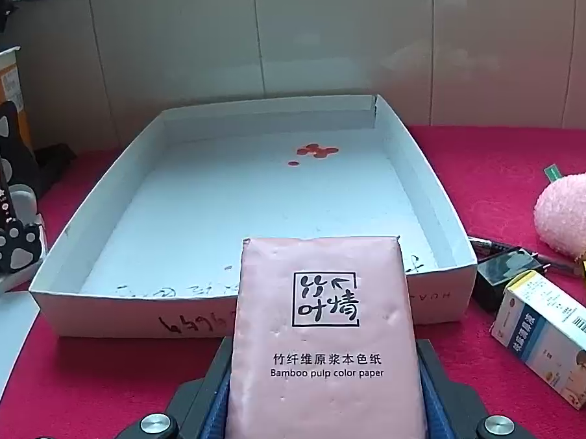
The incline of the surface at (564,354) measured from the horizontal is 89 degrees.
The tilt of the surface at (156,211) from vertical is 90 degrees.
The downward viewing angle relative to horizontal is 33 degrees.
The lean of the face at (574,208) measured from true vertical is 32 degrees.
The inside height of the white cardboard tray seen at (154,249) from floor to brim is 37 millimeters.
